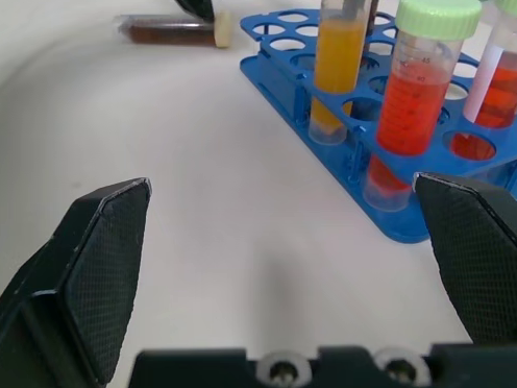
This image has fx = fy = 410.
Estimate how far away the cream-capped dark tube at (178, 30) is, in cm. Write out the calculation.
Actual size: about 11.1 cm
Edges: (119, 30), (231, 30)
Size in the image = 231 - 119 = 112 px
Distance = focal length * actual size / size in the image = 410 * 11.1 / 112 = 40.6 cm
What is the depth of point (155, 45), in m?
0.407
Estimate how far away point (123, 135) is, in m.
0.294
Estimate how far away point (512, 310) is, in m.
0.066
